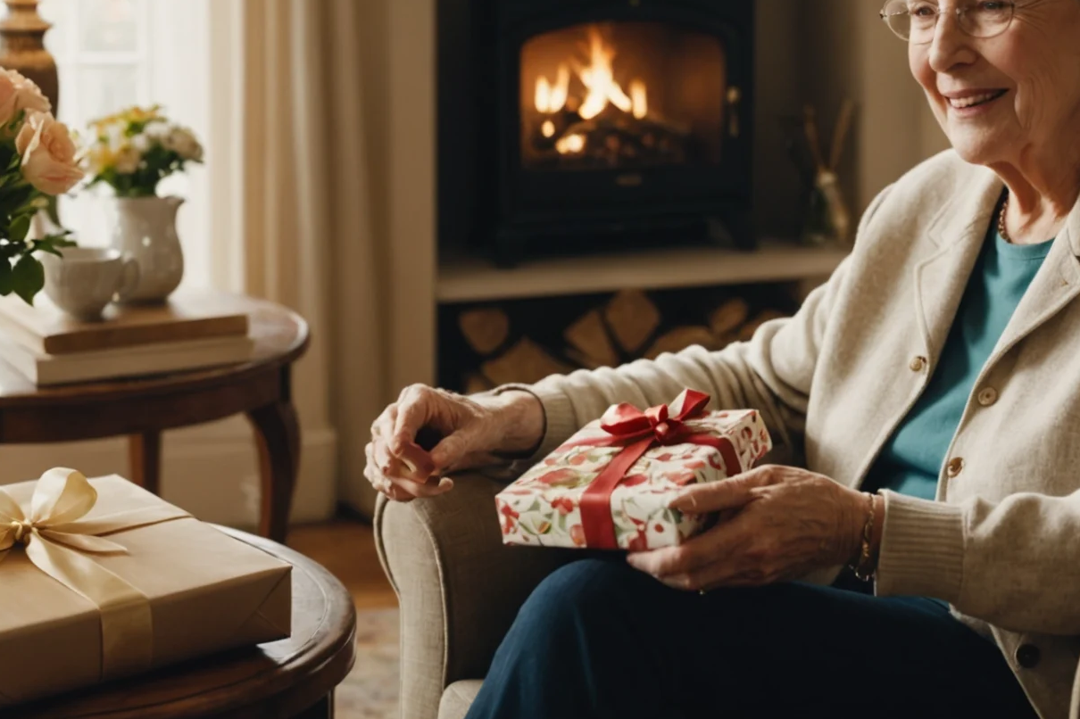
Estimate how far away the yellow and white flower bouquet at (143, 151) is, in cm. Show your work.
Edges: (85, 151), (203, 151)
Physical size ≈ 17.5 cm
Size in the image = 203 - 85 = 118 px
Focal length ≈ 1800 px
Distance from the camera = focal length · physical size / size in the image = 1800 · 17.5 / 118 = 266.9 cm
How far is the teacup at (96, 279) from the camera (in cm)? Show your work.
Edges: (45, 279), (137, 279)
Physical size ≈ 12.7 cm
Size in the image = 137 - 45 = 92 px
Distance from the camera = focal length · physical size / size in the image = 1800 · 12.7 / 92 = 248.5 cm
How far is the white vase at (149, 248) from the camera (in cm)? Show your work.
Edges: (146, 196), (146, 304)
Physical size ≈ 15.7 cm
Size in the image = 304 - 196 = 108 px
Distance from the camera = focal length · physical size / size in the image = 1800 · 15.7 / 108 = 261.7 cm
